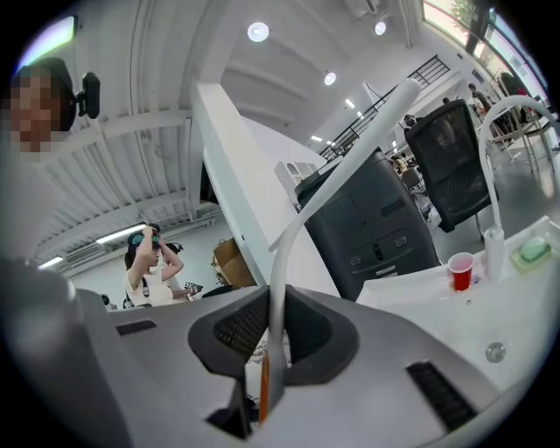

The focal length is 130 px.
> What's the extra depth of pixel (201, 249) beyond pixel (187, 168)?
~5.8 feet
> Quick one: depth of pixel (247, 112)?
~12.4 feet
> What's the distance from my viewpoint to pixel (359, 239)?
~1.9 feet
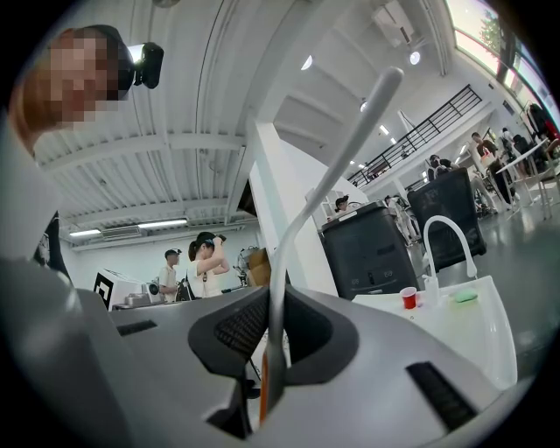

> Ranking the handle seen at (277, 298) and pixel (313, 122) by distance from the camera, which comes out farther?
Pixel (313, 122)
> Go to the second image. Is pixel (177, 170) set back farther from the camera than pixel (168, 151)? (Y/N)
Y
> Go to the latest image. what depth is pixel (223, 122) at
~4.6 feet
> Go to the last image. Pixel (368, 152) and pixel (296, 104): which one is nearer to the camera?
Pixel (296, 104)
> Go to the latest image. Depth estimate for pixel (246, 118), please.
~4.7 feet
